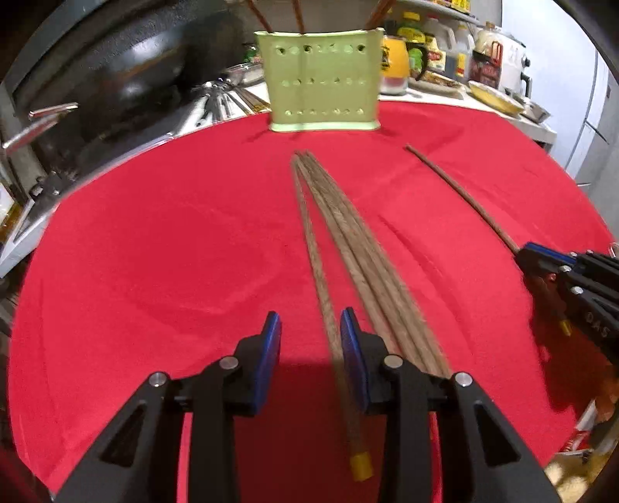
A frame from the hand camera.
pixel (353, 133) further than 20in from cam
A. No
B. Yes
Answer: A
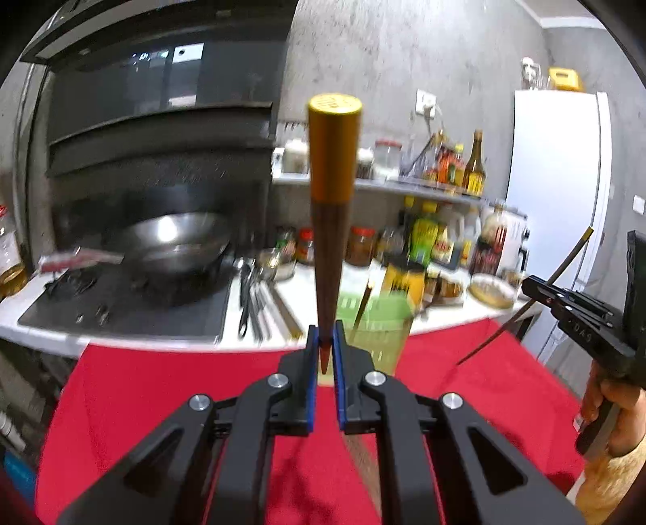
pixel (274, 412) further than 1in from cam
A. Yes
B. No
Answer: A
